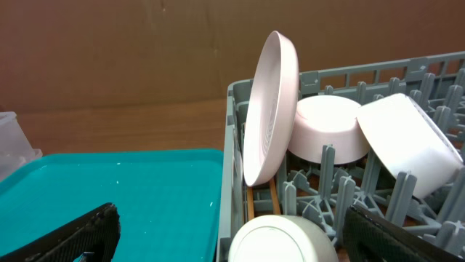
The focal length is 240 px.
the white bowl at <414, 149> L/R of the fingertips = right
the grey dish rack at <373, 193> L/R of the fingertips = right
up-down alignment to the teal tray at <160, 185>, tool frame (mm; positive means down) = 161
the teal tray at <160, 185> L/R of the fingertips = left
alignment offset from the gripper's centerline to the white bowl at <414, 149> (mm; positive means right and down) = 168, 34
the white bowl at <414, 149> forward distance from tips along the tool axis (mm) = 117
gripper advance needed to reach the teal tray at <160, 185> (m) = 0.228
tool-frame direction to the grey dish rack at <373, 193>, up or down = down
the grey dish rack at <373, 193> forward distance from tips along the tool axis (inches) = 5.9
